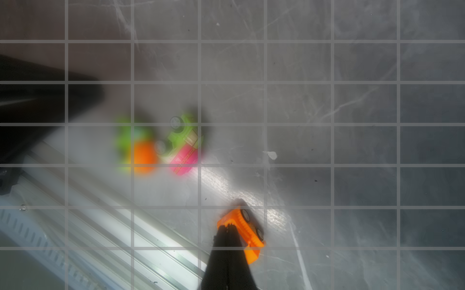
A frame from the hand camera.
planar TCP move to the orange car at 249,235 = right by 0.8 inches, then down by 2.0 inches
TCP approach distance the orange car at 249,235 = 1.3 inches
